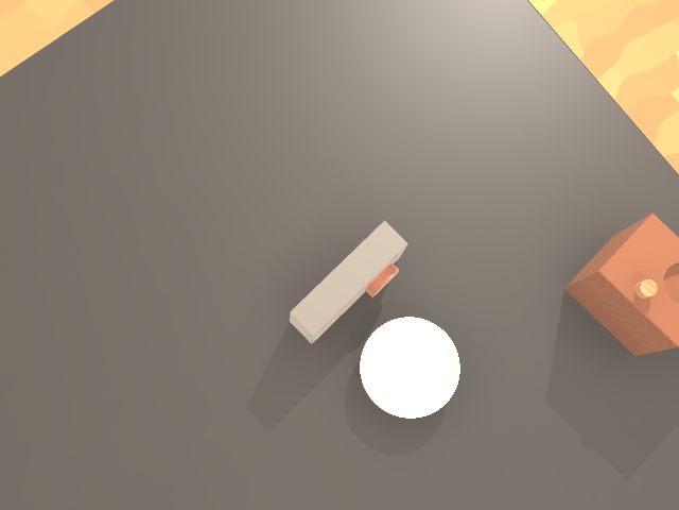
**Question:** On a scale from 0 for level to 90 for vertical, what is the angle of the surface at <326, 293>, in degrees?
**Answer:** roughly 0 degrees

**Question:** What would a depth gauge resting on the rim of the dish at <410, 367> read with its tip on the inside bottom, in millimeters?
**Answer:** roughly 15 mm

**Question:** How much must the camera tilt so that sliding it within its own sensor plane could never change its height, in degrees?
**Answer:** roughly 12 degrees

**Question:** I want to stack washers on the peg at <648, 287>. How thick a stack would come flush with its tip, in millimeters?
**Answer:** roughly 9 mm

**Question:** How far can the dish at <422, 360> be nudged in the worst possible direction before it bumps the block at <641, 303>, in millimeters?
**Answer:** roughly 89 mm

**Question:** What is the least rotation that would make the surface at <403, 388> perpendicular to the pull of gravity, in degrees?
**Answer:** roughly 0 degrees

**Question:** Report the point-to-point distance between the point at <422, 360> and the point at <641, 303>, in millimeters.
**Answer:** roughly 142 mm

